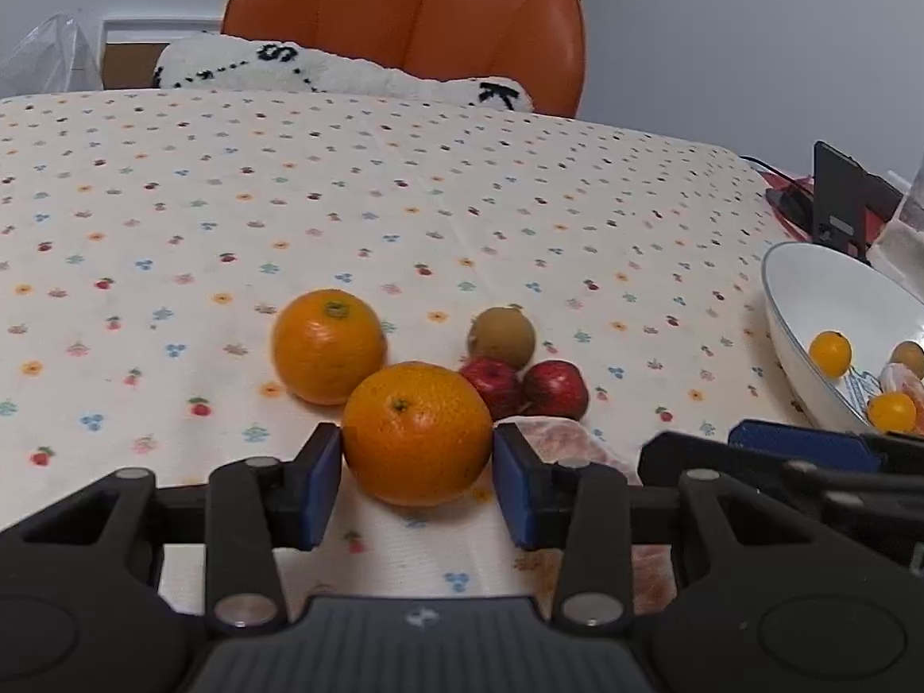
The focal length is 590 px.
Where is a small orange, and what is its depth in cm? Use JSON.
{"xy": [326, 341], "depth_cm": 18.1}
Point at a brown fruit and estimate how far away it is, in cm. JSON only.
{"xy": [503, 334], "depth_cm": 21.2}
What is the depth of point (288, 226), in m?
0.279
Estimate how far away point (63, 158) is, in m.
0.293
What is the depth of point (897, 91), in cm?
71.5
